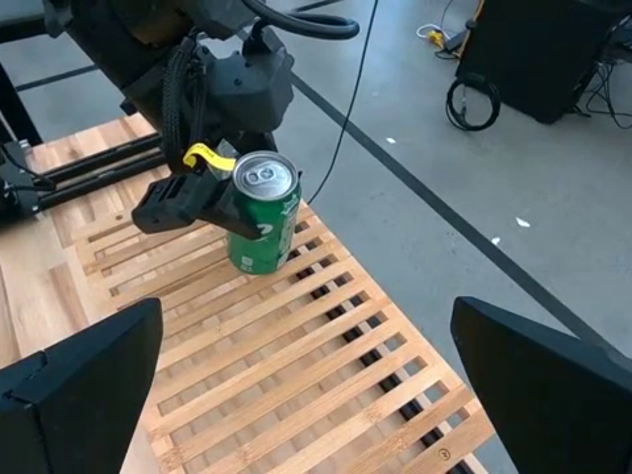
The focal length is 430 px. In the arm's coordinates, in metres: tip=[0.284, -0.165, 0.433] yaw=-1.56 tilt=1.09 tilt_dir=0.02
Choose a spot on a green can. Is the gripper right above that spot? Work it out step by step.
Green can: at (265, 213)
Spot straight below the gripper: below the picture
Error right in the picture ≈ -0.020 m
Error up in the picture ≈ 0.196 m
Picture right, in the arm's axes = (cos(yaw), sin(yaw)) = (cos(-1.56), sin(-1.56)) = (0.011, -1.000)
Picture up, in the arm's axes = (-sin(yaw), cos(yaw)) = (1.000, 0.011)
Move = error right × picture right + error up × picture up = -0.020 × (0.011, -1.000) + 0.196 × (1.000, 0.011) = (0.196, 0.022) m
New position = tip + move = (0.284, -0.165) + (0.196, 0.022) = (0.480, -0.143) m
Distance to move = √(0.196² + 0.022²) = 0.197 m
Lined up (within 0.02 m)? 0.197 ≥ 0.02, so no
